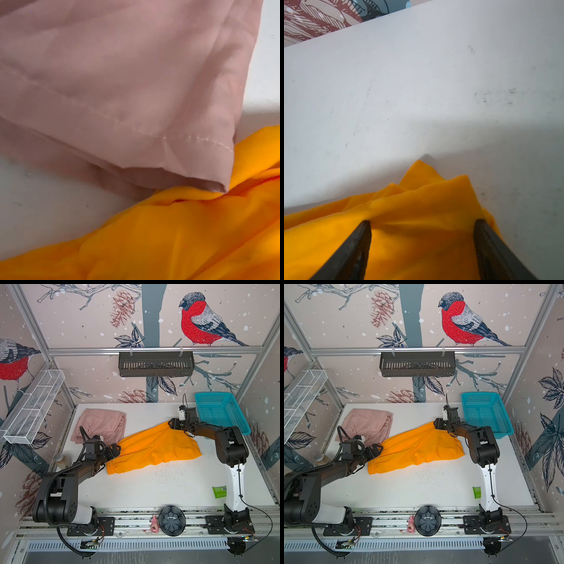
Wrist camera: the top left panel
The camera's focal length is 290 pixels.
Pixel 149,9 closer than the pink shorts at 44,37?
No

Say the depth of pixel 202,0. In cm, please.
16.0 cm

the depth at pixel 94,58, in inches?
5.2 in

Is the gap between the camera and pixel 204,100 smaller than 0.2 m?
Yes

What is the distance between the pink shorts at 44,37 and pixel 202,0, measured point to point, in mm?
83 mm

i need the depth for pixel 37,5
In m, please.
0.128 m

